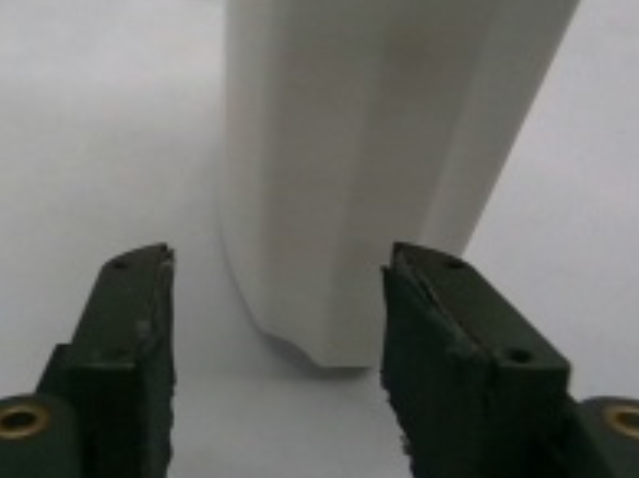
The white bottle seen at (394,80) has a depth from the camera of 4 inches.
The z-distance from the camera to the point at (329,351) is 6 inches.
Measured from the camera, the closer of the point at (335,175) and the point at (342,286) is the point at (335,175).
The depth at the point at (303,332) is 6 inches.
Between the point at (335,175) and the point at (303,332), the distance is 2 inches.
